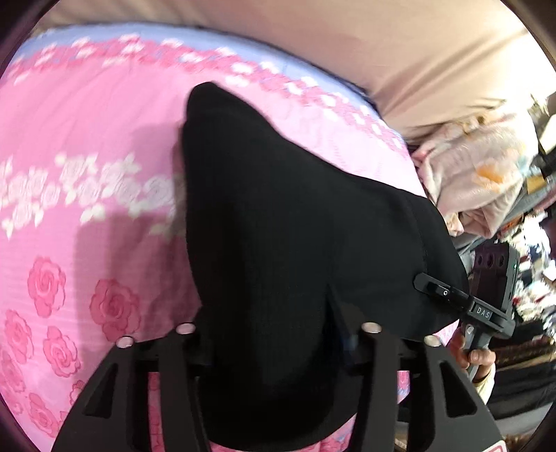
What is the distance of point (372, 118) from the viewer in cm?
49.6

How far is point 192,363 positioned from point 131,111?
21.6 cm

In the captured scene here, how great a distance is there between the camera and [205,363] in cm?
6.1

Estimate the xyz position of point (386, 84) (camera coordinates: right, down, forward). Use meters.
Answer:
(0.284, -0.391, 0.416)

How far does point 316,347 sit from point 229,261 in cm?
5.5

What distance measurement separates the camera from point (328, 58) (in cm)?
35.3

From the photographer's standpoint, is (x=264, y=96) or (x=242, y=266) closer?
(x=242, y=266)

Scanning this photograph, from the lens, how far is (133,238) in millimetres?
118

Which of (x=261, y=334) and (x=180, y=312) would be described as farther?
(x=180, y=312)

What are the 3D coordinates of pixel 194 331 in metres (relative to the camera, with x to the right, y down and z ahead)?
(-0.033, 0.038, 0.071)

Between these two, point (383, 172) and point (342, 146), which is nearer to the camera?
point (342, 146)

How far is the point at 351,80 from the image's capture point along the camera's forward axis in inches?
17.30

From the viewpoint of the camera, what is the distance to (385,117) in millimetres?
517

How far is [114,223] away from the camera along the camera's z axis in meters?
0.11

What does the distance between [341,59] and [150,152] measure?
0.45m

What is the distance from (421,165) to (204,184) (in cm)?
68.7

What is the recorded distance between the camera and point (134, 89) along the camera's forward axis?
15.4 centimetres
